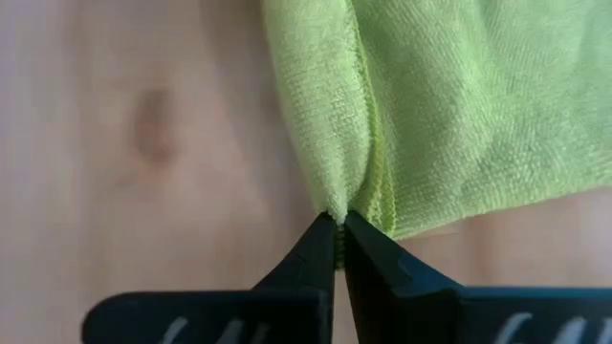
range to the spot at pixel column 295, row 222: 0.11 metres
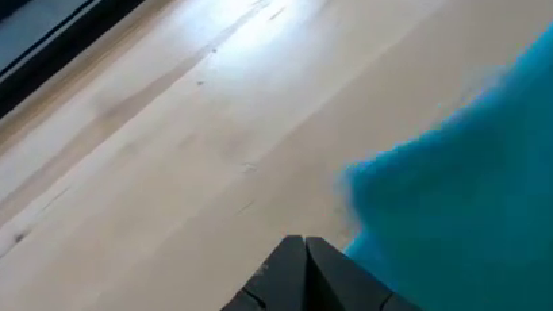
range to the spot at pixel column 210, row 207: 0.19 metres
